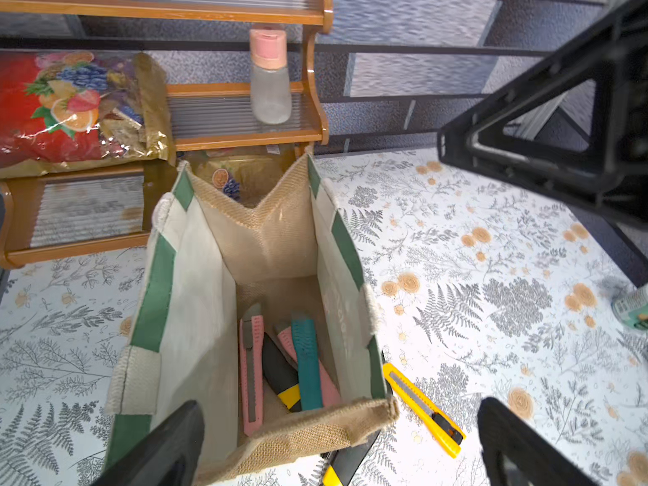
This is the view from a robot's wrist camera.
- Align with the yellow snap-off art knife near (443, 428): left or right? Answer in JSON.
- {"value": "right"}
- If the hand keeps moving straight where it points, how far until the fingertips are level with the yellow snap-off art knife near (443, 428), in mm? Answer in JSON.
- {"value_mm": 182}
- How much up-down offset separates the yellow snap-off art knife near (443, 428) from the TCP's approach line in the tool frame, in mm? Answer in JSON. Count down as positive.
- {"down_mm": 292}
